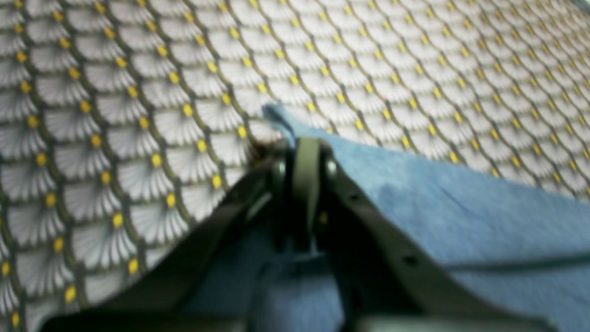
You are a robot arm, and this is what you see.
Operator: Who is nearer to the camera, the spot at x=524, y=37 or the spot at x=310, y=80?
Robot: spot at x=310, y=80
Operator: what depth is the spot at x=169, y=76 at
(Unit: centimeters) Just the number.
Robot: 19
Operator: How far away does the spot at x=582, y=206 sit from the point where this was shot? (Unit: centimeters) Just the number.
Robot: 21
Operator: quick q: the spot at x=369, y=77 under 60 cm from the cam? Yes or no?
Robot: Yes
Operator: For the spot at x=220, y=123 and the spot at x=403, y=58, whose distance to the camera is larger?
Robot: spot at x=403, y=58
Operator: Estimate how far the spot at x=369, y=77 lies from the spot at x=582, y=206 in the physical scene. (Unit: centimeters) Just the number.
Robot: 20
